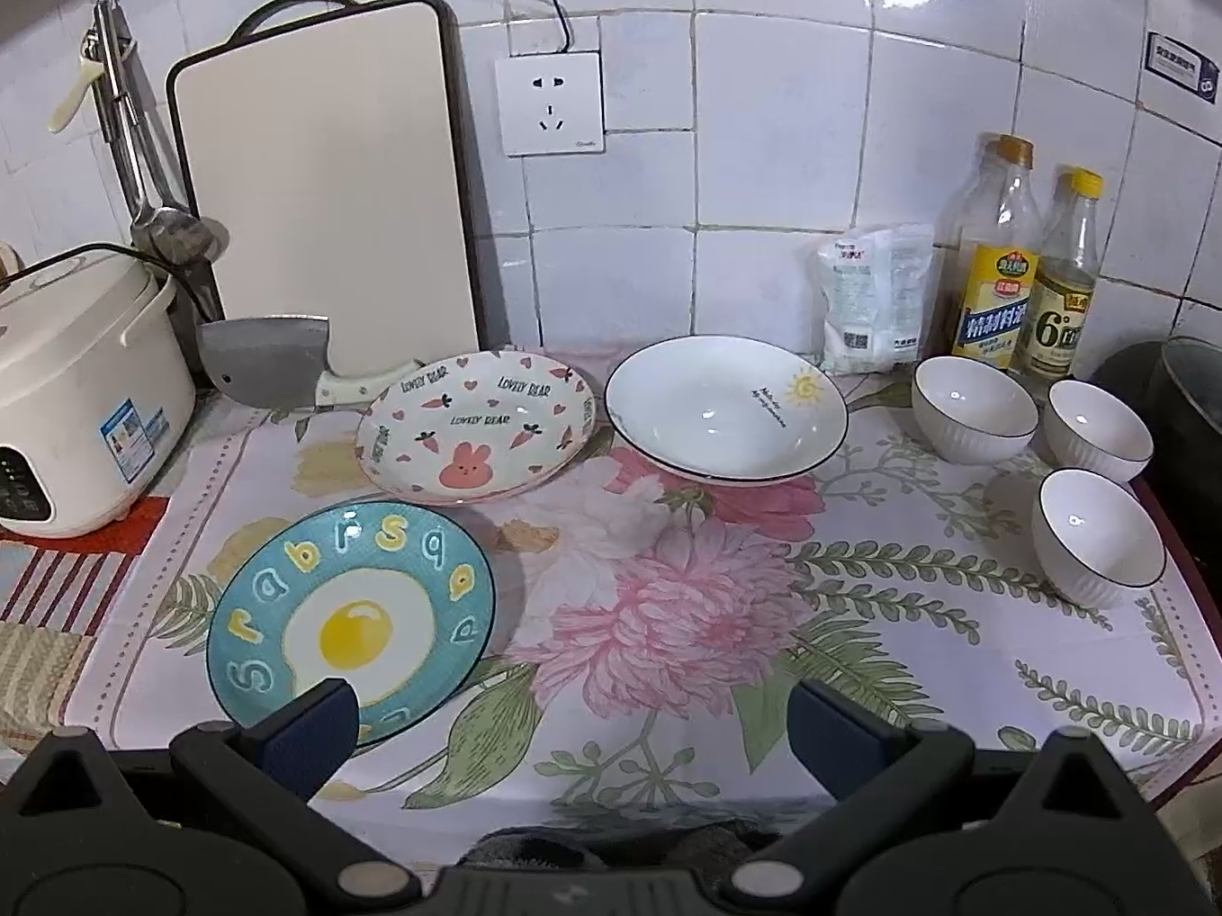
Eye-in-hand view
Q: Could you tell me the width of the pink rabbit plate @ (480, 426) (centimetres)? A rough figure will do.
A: ~20 centimetres.
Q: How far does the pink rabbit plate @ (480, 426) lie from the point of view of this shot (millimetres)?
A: ~584 millimetres.
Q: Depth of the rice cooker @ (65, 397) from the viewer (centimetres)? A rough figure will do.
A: ~44 centimetres.
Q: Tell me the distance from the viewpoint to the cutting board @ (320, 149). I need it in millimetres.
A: ~499 millimetres.
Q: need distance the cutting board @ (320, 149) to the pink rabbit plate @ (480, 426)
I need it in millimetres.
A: ~296 millimetres.
